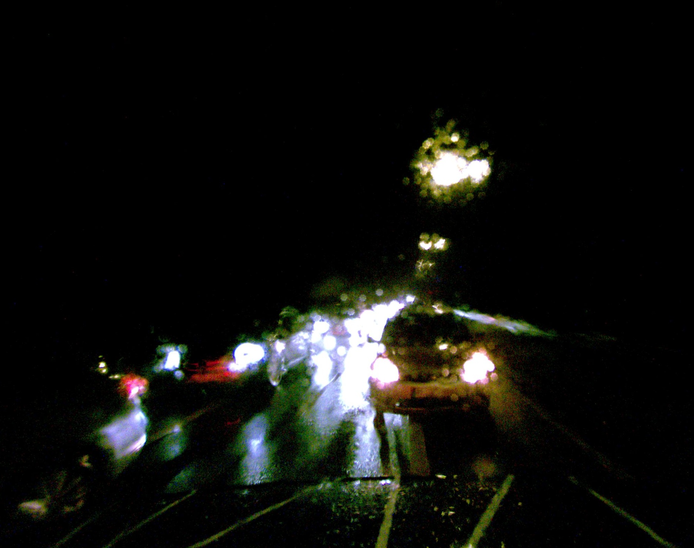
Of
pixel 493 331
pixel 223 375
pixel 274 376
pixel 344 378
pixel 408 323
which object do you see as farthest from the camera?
pixel 493 331

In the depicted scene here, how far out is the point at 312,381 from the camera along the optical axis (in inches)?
296

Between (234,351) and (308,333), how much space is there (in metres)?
3.14

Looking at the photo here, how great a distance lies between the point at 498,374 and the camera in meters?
6.78

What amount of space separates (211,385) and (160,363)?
0.89 m

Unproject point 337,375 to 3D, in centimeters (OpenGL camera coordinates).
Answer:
(-24, -238, -783)

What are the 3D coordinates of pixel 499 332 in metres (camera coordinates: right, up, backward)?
(5.99, -2.29, -12.51)

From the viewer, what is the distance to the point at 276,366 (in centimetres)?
684

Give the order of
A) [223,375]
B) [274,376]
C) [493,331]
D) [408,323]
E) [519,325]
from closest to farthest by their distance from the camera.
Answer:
[408,323]
[223,375]
[274,376]
[519,325]
[493,331]

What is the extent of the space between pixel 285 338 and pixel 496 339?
7.98 m

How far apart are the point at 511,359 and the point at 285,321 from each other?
571 cm

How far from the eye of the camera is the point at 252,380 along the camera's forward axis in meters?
6.07

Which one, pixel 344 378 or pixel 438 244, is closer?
pixel 344 378

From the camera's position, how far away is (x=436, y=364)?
165 inches

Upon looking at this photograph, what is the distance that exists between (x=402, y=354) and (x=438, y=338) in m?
1.64

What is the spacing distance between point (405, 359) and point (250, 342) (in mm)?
3584

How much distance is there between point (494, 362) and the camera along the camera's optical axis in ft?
26.8

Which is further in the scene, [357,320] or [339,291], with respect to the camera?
[357,320]

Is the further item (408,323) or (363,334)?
(363,334)

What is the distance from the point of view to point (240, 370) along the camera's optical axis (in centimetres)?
610

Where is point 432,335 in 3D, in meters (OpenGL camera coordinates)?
(1.55, -1.12, -5.94)

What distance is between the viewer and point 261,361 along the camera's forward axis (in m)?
6.34

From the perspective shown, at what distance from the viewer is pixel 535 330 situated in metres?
8.83
